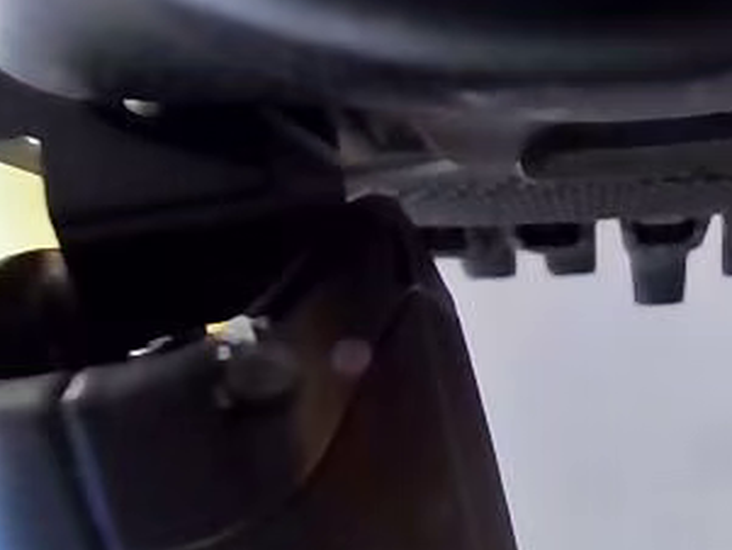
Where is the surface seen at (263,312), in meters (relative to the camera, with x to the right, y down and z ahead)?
(-0.008, 0.003, 0.064)

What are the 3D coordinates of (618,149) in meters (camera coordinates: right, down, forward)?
(0.024, -0.012, 0.069)

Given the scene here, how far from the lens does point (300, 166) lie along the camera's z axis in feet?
0.228

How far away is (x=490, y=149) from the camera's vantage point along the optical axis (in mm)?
70

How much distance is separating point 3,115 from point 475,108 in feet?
0.150

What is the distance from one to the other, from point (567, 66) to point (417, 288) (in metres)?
0.028

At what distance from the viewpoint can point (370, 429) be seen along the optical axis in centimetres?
6.3

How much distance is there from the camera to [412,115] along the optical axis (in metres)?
0.065

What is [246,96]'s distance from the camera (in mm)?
66

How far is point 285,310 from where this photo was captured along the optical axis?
0.064 metres

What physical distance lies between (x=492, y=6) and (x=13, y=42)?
0.130 ft

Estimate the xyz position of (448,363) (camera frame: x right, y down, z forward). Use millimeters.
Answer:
(8, 9, 75)

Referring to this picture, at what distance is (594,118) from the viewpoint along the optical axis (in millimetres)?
59

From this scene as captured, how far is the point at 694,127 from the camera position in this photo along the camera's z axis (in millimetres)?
65

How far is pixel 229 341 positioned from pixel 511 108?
0.096 feet

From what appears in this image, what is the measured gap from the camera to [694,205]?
8.3 centimetres

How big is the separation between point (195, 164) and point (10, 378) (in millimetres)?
23
